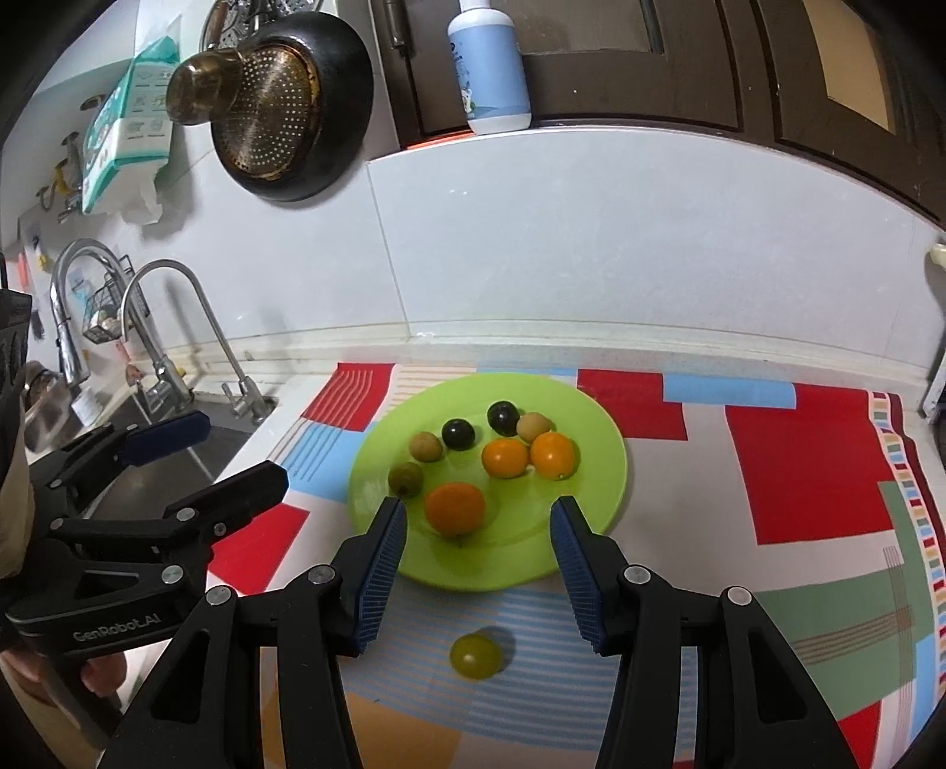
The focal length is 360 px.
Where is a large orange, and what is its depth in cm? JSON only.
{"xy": [553, 458], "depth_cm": 25.7}
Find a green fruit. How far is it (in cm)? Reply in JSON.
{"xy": [405, 479], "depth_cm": 26.8}
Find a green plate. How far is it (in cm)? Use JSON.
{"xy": [510, 551], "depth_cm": 22.2}
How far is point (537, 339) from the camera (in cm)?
36.0
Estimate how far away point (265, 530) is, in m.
0.268
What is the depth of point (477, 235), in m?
0.311
